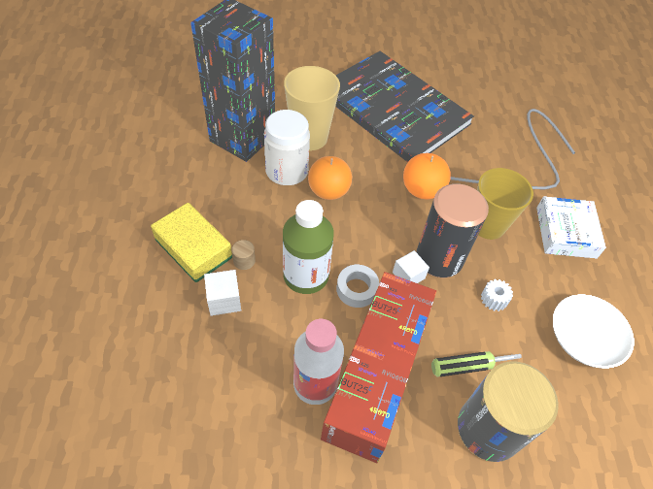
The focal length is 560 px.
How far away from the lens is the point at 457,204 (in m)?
0.658

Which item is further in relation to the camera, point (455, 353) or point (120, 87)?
point (120, 87)

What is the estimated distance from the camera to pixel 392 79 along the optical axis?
37.18 inches

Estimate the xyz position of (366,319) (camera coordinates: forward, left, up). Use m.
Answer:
(0.629, -0.046, -0.085)

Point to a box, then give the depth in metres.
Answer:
[235, 75], 0.712 metres

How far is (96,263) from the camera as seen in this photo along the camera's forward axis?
72.5 centimetres

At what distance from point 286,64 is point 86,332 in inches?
22.11

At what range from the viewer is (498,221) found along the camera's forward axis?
0.740 m

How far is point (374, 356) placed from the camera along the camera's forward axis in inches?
23.77

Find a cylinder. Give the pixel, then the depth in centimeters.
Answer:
[243, 254], 71.0 centimeters

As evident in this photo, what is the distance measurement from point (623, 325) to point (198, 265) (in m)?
0.535

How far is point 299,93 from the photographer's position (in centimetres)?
83.9

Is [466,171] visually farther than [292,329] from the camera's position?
Yes

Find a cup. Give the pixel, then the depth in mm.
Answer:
(504, 195), 779 mm

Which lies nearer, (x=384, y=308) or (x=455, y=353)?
(x=384, y=308)

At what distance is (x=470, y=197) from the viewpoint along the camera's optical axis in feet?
2.182

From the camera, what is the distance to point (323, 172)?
76.5cm

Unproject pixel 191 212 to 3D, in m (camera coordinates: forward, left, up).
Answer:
(0.738, 0.177, 0.041)

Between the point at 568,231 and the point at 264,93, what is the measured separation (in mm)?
465

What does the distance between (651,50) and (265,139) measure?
81.2cm
